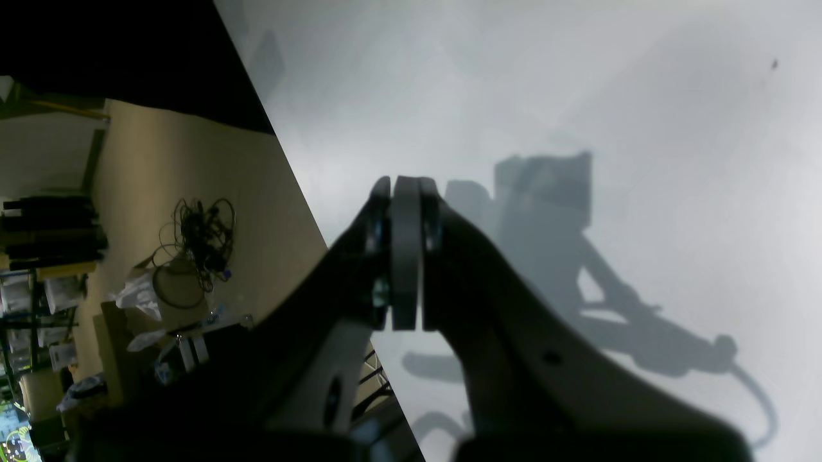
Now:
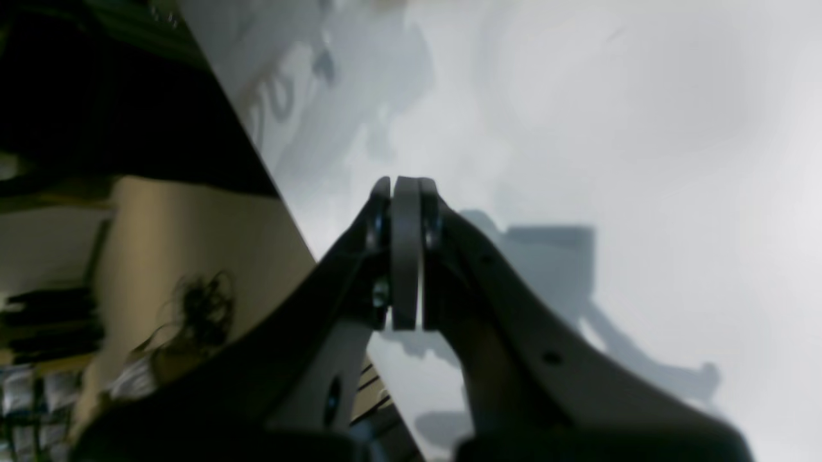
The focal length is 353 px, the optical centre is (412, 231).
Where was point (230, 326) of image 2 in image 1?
[230, 254]
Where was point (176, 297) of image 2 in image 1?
[176, 219]
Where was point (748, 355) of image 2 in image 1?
out of view
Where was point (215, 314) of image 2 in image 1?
[215, 240]
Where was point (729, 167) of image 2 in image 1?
out of view
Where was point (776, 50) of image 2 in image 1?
out of view
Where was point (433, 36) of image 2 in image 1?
out of view
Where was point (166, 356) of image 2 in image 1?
[167, 275]
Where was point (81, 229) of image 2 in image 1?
[77, 138]
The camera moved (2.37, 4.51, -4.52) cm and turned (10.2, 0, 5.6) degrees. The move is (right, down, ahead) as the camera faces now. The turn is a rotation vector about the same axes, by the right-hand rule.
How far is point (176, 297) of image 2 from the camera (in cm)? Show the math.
Same point in image 1: (176, 219)
Lens distortion: small
With the camera's turn undone = (176, 219) rotated by (-10.2, 0, -5.6) degrees = (175, 306)
Parallax in y = 306 − 297 = 9 px, too small to triangulate
Depth ≈ 249.3 cm
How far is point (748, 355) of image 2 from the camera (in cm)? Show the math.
Same point in image 1: out of view, so can't triangulate
Depth ≈ 13.9 cm
